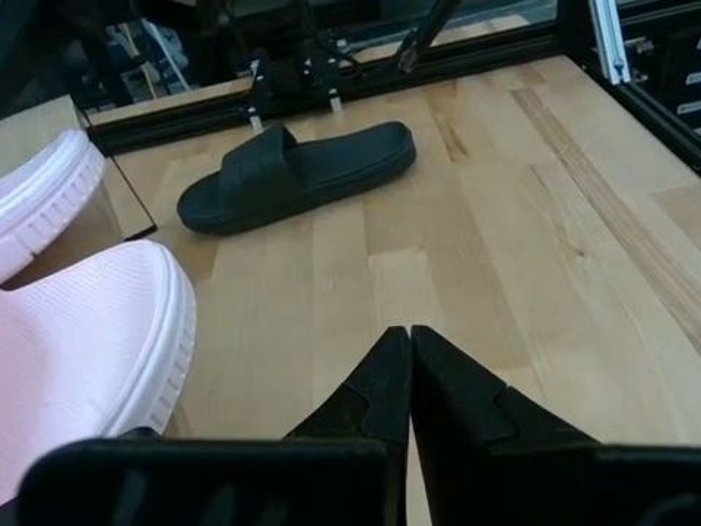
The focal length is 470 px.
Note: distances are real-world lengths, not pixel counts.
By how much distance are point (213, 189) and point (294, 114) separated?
21.9 cm

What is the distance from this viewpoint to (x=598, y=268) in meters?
0.33

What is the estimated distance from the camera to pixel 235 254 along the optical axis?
437 millimetres

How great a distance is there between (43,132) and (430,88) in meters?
0.43

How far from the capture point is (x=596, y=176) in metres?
0.41

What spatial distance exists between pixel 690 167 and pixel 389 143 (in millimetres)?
263

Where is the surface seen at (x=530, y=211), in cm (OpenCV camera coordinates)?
(15.2, -4.4, 39.3)

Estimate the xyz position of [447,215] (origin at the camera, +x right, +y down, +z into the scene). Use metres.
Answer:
(0.085, -0.041, 0.412)

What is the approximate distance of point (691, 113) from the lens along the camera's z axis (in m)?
0.63

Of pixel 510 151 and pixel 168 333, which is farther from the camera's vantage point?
pixel 510 151

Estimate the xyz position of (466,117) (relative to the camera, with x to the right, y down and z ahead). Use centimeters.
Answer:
(13.1, -16.4, 53.1)

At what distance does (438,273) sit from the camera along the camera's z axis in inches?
14.31

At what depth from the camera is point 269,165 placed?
1.403ft

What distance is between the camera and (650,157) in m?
0.41

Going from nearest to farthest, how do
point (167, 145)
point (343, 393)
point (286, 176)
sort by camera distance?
point (343, 393)
point (286, 176)
point (167, 145)

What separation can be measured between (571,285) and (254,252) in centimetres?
26.6

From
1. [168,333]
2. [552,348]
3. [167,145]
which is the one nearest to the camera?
[168,333]

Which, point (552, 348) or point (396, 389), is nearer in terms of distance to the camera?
point (396, 389)

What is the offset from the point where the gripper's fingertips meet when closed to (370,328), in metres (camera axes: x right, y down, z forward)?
(0.001, 0.026, 0.230)

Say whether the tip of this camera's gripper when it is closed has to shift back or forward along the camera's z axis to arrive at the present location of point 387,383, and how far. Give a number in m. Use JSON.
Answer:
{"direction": "back", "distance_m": 0.034}

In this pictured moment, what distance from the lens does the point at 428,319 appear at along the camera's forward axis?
0.33 m

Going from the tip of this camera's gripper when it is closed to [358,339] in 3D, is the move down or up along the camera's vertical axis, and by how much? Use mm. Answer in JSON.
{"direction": "down", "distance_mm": 34}

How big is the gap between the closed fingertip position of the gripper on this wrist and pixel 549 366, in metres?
0.21

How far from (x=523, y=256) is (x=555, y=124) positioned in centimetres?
20.2

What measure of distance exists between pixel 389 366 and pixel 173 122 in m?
0.67

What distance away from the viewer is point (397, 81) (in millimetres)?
611
